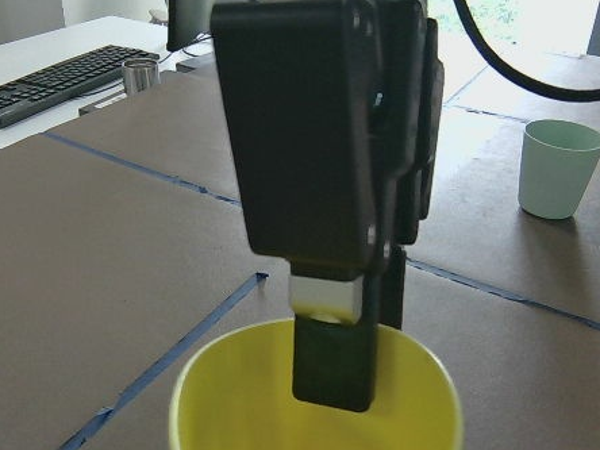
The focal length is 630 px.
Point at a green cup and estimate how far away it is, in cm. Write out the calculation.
Location: (562, 150)
Edge pixels: (555, 218), (566, 122)
Size in the image = √((566 − 555)² + (218 − 122)²) = 97 px
Real size ≈ 9.8 cm
Distance = focal length × real size ÷ size in the image = 630 × 9.8 ÷ 97 = 63.6 cm
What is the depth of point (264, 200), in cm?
16.5
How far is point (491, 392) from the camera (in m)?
0.433
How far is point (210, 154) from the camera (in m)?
0.760
